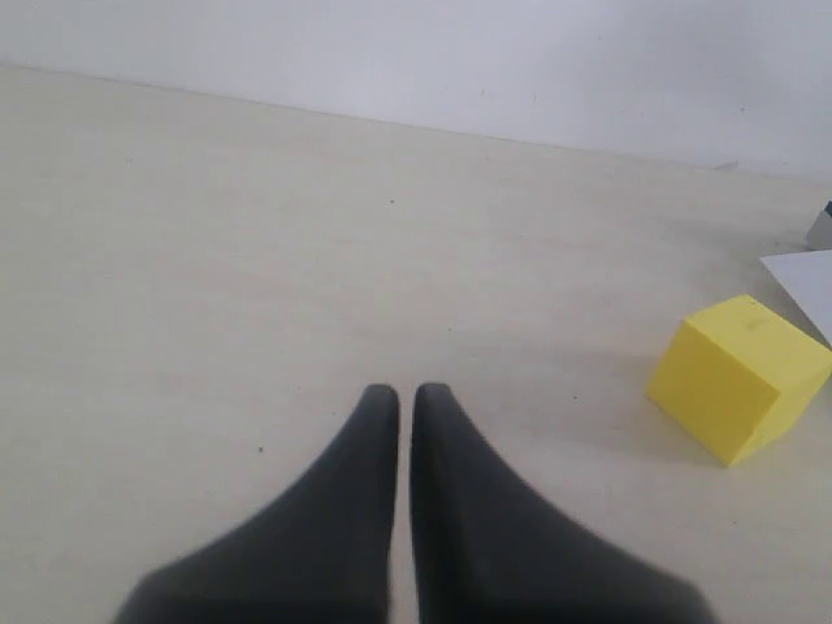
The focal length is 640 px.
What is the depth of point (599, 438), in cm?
35.4
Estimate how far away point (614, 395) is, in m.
0.383
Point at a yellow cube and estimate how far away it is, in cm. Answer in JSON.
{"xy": [737, 373], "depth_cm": 33.1}
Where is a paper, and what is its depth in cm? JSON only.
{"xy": [804, 273], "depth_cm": 48.0}
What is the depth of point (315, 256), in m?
0.457
